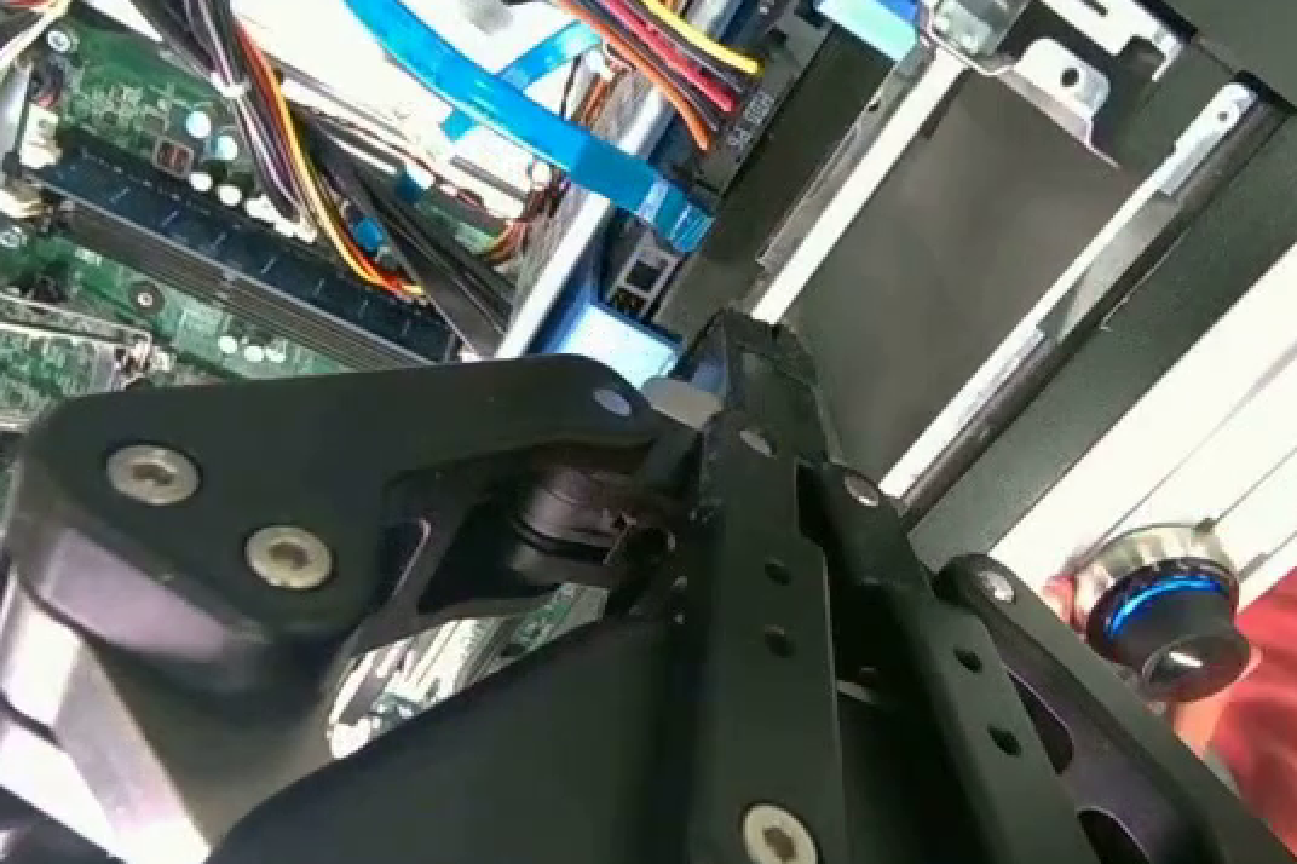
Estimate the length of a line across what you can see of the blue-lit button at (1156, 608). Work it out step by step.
Real span ≈ 7.7 cm
Edges: (1144, 529), (1172, 703)
Span in the image = √((1172 - 1144)² + (703 - 529)²) = 176 px
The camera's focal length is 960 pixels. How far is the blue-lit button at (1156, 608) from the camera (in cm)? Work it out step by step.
Distance = focal length · real span / span in the image = 960 · 7.7 / 176 = 42.0 cm
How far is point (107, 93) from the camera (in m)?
0.292
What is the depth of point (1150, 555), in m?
0.419
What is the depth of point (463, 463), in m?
0.095
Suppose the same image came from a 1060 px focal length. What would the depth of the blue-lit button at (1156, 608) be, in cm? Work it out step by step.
Distance = focal length · real span / span in the image = 1060 · 7.7 / 176 = 46.4 cm
